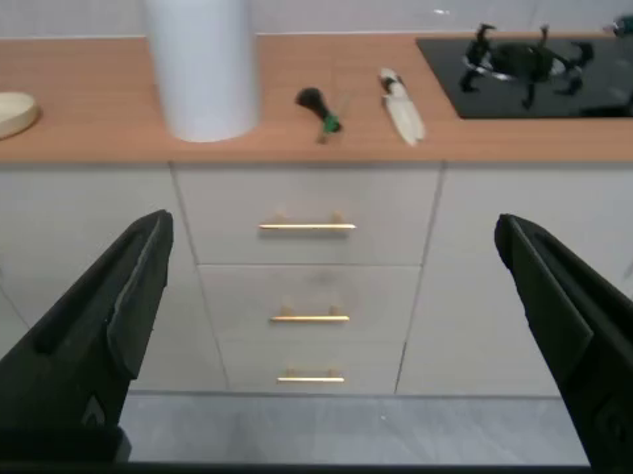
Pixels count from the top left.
At what distance from the camera does the surface at (153, 94) appear, in cm? Return JSON.
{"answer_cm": 70.0}
What's the camera's distance to the holder at pixel (199, 66), in cm? Return JSON.
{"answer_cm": 51.2}
How far from the camera would you say the surface at (391, 294) is, in cm? Return JSON.
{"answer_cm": 76.2}
Distance between the surface at (317, 429) and the holder at pixel (199, 66) please
Use cm. Return JSON.
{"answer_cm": 84.5}
Judge whether the surface at (420, 142) lies more than 26 centimetres away from the camera. Return JSON.
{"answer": true}
What depth would a depth sensor at the camera report for the surface at (456, 80), in cm? Return JSON.
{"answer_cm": 73.4}
How far does the camera sit from the surface at (451, 225), in cm? Return JSON.
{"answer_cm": 65.9}
